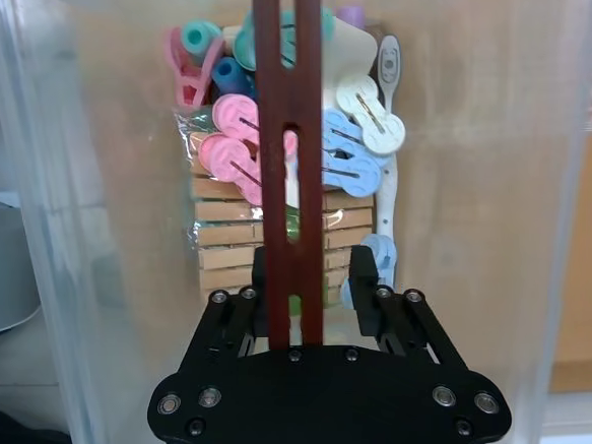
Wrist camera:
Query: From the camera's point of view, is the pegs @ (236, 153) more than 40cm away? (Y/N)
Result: N
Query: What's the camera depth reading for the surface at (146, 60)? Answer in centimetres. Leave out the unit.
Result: 27.2
